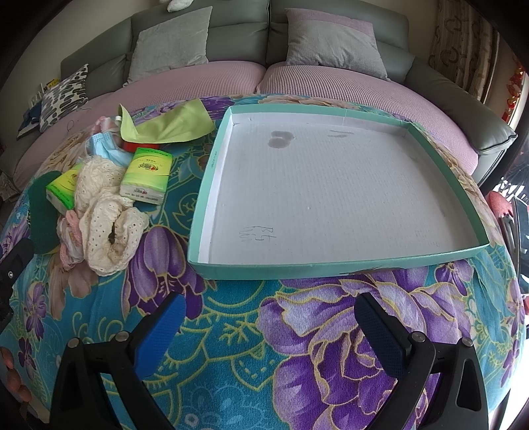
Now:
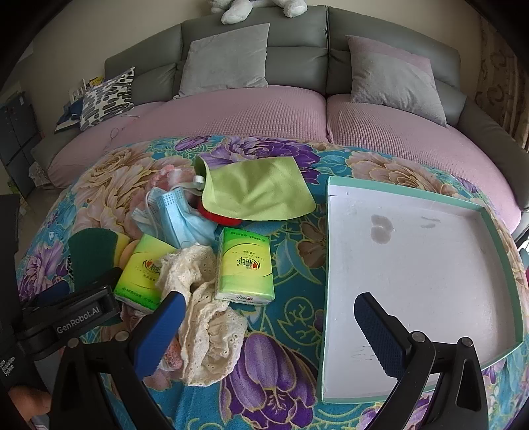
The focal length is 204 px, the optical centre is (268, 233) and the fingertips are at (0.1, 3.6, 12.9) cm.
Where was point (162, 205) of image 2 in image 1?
[92, 144]
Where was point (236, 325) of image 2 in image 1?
[135, 217]
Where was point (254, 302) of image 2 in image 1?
[151, 198]
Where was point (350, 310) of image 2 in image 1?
[240, 197]
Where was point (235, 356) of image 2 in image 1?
[131, 241]
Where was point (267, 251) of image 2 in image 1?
[168, 162]
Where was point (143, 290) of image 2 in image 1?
[65, 190]
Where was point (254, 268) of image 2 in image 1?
[152, 170]
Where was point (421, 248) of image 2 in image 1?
[325, 150]
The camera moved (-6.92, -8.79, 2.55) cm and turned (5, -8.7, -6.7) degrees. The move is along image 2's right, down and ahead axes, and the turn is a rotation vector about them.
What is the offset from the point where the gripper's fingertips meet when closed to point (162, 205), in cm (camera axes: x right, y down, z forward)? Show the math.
In image 1: (92, 144)
Lens distortion: too large to triangulate
Depth by eye: about 17.1 cm
Right of the camera: about -9.9 cm
Down from the camera: about -2.7 cm
From the fingertips = (right, down, depth) - fingertips = (-9.9, -2.7, 17.1) - (0.1, 3.6, 12.9) = (-10.0, -6.3, 4.2) cm
Would closing now pinch that exact spot? no
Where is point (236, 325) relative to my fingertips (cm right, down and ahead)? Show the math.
In image 1: (135, 217)
Lens distortion: too large to triangulate
Depth by eye: about 15.2 cm
Right of the camera: about -2.6 cm
Down from the camera: about 7.5 cm
From the fingertips = (right, down, depth) - fingertips = (-2.6, 7.5, 15.2) - (0.1, 3.6, 12.9) = (-2.7, 3.9, 2.3) cm
Would closing now pinch that exact spot? no
